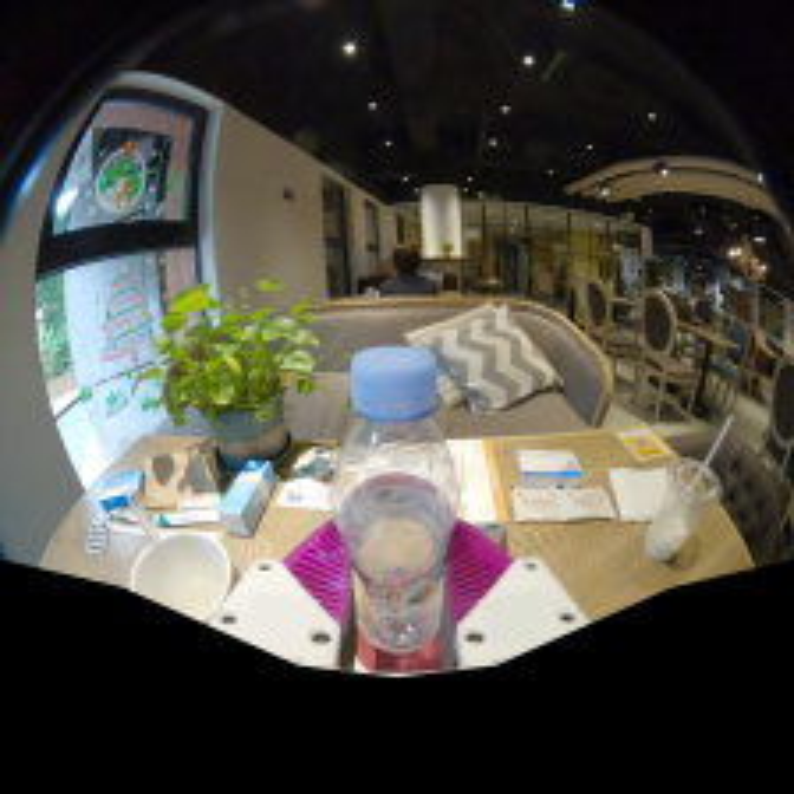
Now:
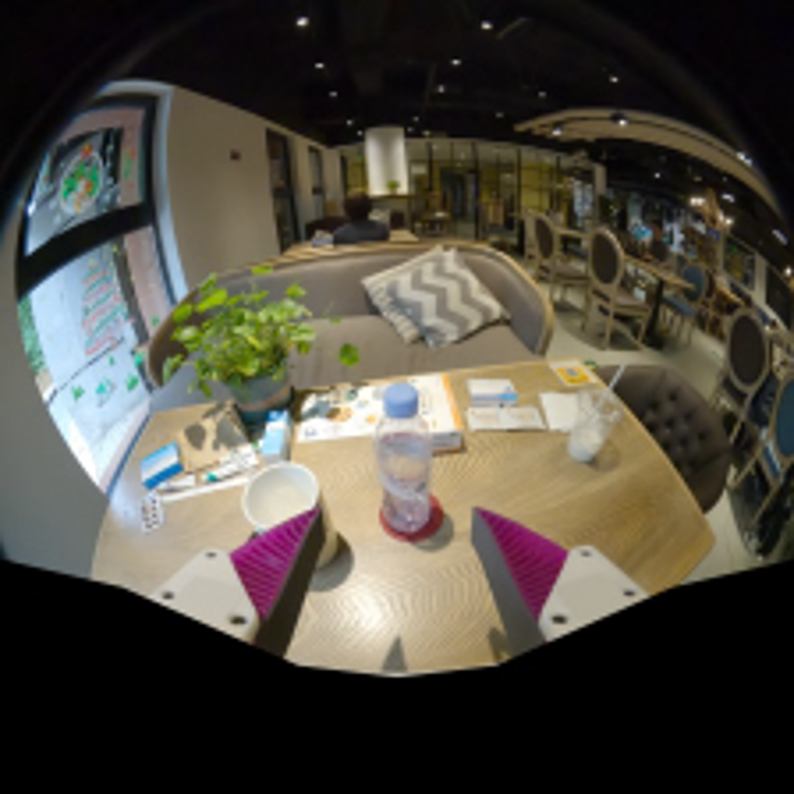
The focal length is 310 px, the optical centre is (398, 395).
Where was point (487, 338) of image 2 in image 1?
[538, 406]
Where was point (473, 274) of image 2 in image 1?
[525, 334]
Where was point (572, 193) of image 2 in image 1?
[620, 260]
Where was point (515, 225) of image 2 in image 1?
[566, 295]
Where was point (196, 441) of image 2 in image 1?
[162, 474]
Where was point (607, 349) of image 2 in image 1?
[657, 422]
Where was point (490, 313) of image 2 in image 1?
[543, 378]
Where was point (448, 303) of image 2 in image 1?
[497, 364]
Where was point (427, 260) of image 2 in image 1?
[476, 316]
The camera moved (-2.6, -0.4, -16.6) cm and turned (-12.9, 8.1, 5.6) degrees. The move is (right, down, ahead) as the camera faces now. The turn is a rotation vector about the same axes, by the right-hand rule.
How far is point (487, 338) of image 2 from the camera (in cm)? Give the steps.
In image 1: (538, 406)
Lens distortion: too large to triangulate
Depth ≈ 125.5 cm
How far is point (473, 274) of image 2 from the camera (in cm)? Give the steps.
In image 1: (525, 334)
Lens distortion: too large to triangulate
Depth ≈ 132.4 cm
